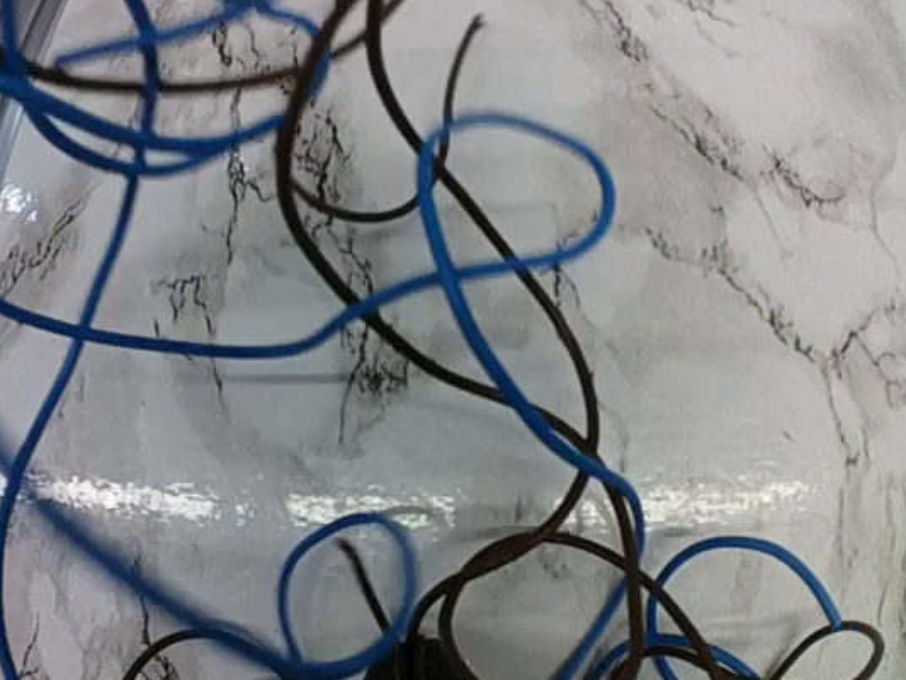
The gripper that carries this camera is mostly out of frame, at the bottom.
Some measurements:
Determine if the end effector, advanced 0.02 m along its pointing direction, would still be short of the marble. True or false? True.
Up or down in the image to point at the marble? up
Which way, and how far, should the hand shift sideways to be centered on the marble? Give it in m. 0.069 right
